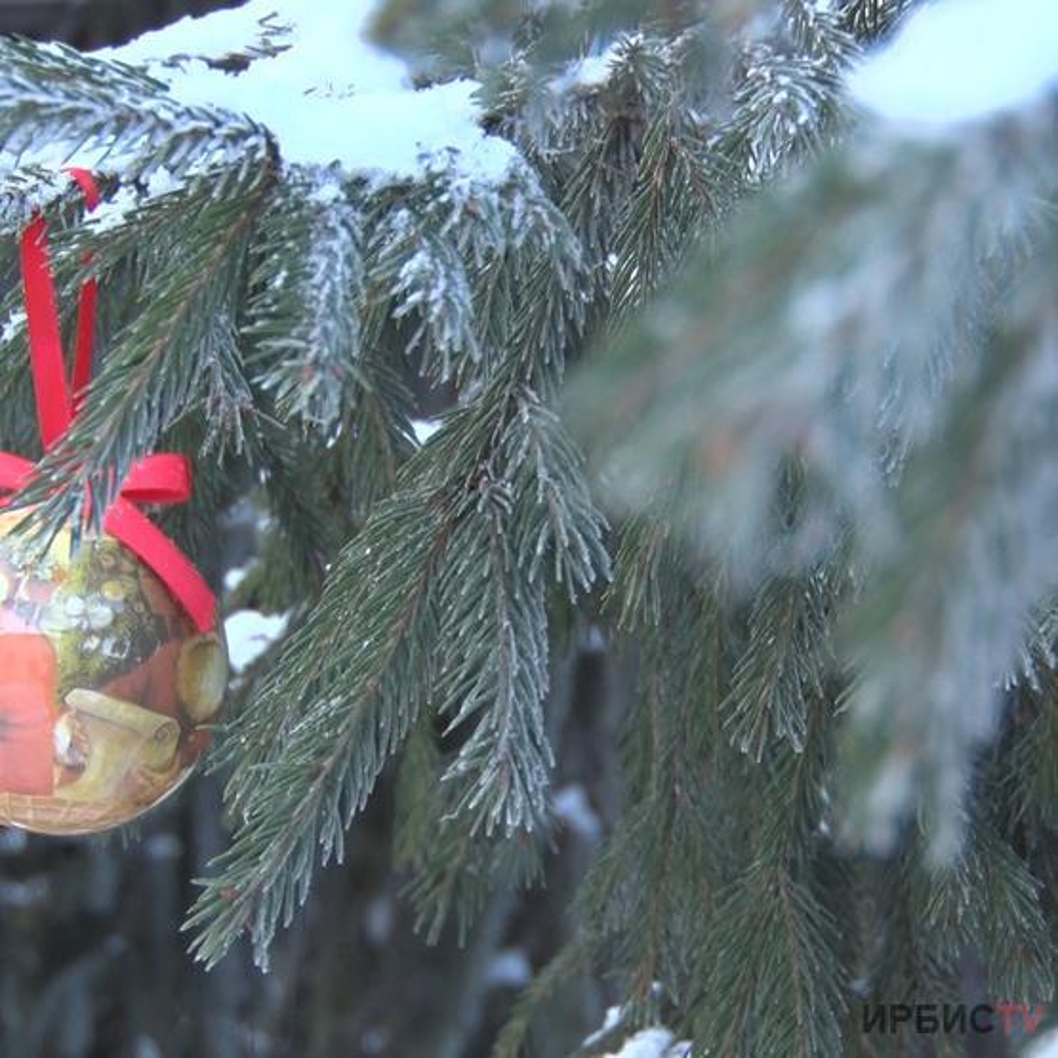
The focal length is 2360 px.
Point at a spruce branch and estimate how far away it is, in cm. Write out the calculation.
Position in the image: (307, 300)
Edge pixels: (305, 426), (309, 172)
Span in pixels = sqrt((309 - 305)^2 + (426 - 172)^2) = 254 px
Physical span: about 7.0 cm
Depth = focal length * physical span / span in pixels = 2360 * 7.0 / 254 = 65.0 cm
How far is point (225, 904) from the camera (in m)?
0.748
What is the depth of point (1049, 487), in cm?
51.2
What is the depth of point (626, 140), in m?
0.807
